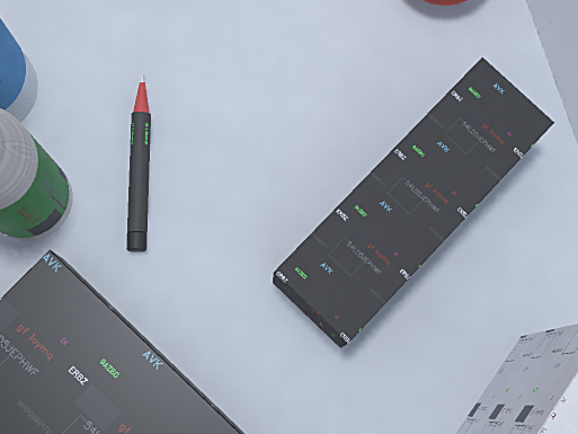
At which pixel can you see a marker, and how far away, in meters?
[139, 173], 0.737 meters

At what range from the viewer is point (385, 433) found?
0.724 metres

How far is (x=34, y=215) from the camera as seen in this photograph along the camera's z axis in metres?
0.676

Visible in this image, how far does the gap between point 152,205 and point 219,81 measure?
110 mm

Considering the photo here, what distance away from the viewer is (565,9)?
145.6 cm

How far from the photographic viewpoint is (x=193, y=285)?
2.423 feet

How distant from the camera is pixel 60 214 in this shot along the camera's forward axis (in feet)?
2.373

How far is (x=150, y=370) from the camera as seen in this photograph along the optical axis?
2.220 feet

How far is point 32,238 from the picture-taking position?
733 millimetres

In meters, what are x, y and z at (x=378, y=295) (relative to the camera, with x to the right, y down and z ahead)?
(0.061, 0.054, 0.672)

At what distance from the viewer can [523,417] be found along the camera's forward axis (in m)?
0.577

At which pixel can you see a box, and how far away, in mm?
(410, 203), 684 mm

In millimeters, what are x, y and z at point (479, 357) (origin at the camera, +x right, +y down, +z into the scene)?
(142, 105, 735)
